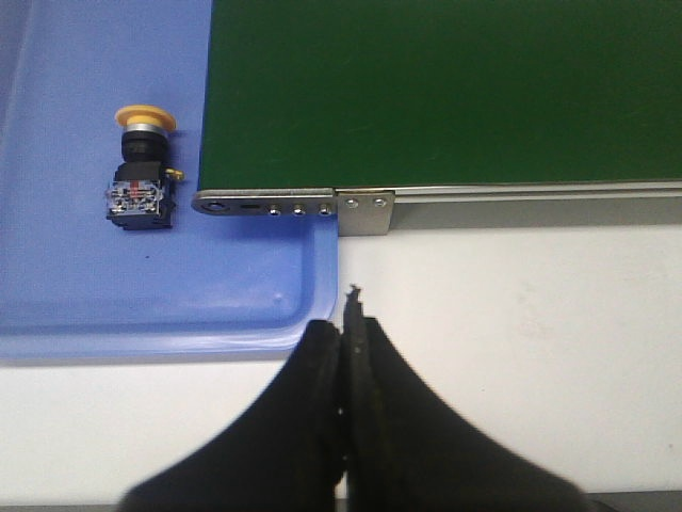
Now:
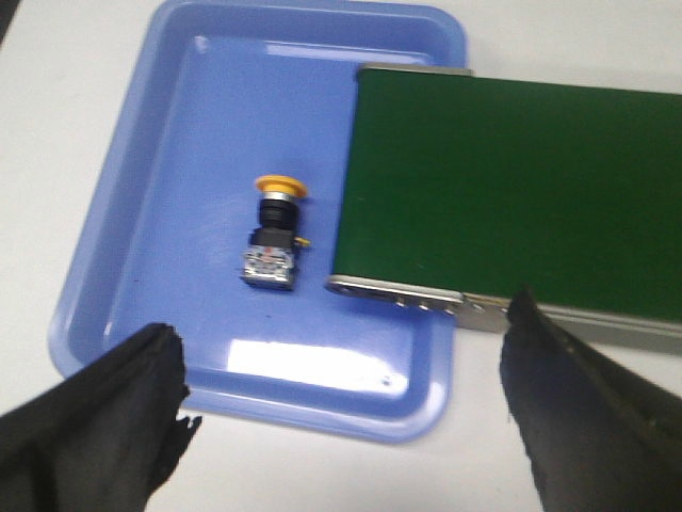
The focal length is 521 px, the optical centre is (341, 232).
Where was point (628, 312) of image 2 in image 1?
[494, 184]
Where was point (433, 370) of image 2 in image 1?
[318, 278]
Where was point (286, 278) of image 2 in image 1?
[157, 211]
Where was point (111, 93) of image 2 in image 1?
out of view
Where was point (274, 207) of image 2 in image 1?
[138, 139]
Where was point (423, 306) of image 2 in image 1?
[298, 210]
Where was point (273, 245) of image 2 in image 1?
[140, 179]
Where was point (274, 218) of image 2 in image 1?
[139, 150]
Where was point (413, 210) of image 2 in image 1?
[278, 116]
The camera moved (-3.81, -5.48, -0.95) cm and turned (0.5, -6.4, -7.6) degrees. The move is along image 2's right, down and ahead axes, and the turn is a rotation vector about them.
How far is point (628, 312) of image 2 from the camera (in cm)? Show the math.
Match in image 1: (494, 184)
Lens distortion: small
Corrected for the turn = (494, 184) rotated by (-0.5, 6.4, 7.6) degrees = (564, 212)
Disparity in y = 212 − 312 = -100 px
Pixels from centre = 212 − 232 = -20 px
Depth = (focal length × move down − pixels from centre × move ahead) / disparity = (521 × (-5.48) − (-20) × (-0.95)) / (-100) = (-2855.08 − 19) / (-100) = -2874.08 / (-100) = 28.7 cm
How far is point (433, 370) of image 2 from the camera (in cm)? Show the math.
Match in image 1: (318, 278)
Lens distortion: small
Corrected for the turn = (318, 278) rotated by (-0.5, 6.4, 7.6) degrees = (370, 283)
Disparity in y = 283 − 370 = -87 px
Pixels from centre = 283 − 232 = 51 px
Depth = (focal length × move down − pixels from centre × move ahead) / disparity = (521 × (-5.48) − 51 × (-0.95)) / (-87) = (-2855.08 − (-48.45)) / (-87) = -2806.63 / (-87) = 32.3 cm
